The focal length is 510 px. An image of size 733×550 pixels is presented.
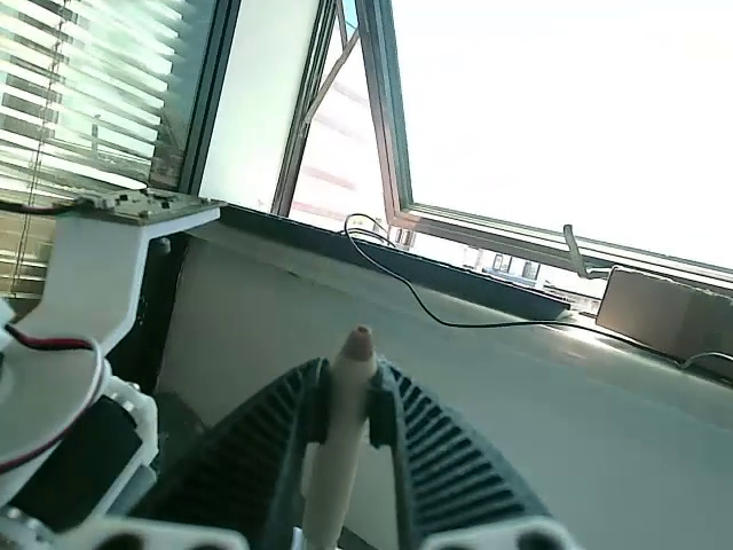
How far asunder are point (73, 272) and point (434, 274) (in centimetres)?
33.9

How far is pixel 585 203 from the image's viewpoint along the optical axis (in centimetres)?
83.2

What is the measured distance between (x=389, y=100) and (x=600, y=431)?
725 millimetres

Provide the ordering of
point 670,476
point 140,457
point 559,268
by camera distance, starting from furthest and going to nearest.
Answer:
1. point 559,268
2. point 670,476
3. point 140,457

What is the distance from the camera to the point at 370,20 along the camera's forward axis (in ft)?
2.895

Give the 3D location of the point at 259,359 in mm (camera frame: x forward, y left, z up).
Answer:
(631, 147, -102)

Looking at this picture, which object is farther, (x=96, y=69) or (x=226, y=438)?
(x=96, y=69)

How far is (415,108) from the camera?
0.960 meters

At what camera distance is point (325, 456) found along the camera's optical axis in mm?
122

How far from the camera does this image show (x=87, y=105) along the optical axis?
2.032 ft

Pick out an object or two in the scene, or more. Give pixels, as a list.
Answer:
- cream pen (357, 345)

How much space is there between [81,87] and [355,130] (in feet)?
1.528

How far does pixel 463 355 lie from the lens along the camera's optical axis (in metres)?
0.476

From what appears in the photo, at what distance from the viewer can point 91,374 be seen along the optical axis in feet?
0.461

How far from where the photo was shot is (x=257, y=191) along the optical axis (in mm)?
808

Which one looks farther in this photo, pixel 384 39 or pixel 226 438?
pixel 384 39

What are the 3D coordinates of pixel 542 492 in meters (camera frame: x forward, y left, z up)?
(0.430, -0.135, -0.180)

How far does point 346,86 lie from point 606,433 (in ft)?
2.362
